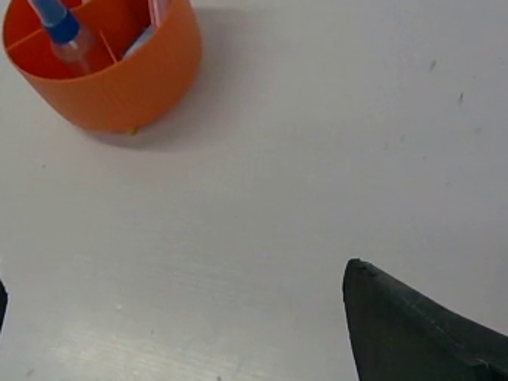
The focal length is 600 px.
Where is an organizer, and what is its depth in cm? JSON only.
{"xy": [123, 97], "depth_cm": 44.8}
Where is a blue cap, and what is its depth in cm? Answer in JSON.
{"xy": [58, 21], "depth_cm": 39.5}
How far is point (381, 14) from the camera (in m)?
0.486
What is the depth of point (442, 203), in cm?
40.4
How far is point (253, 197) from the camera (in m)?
0.448
